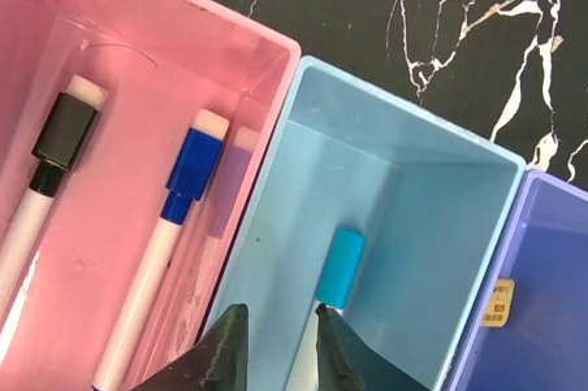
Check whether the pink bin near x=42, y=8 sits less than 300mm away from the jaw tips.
Yes
